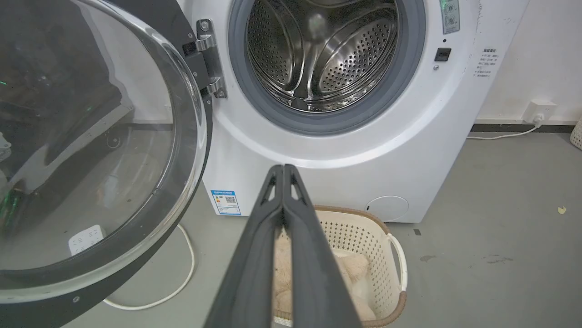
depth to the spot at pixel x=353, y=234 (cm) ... 55
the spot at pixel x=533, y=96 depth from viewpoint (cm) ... 89
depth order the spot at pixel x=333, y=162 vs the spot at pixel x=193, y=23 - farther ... spot at pixel x=333, y=162
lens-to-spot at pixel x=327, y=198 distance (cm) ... 59
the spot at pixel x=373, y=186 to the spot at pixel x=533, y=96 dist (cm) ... 96
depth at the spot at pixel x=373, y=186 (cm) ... 55
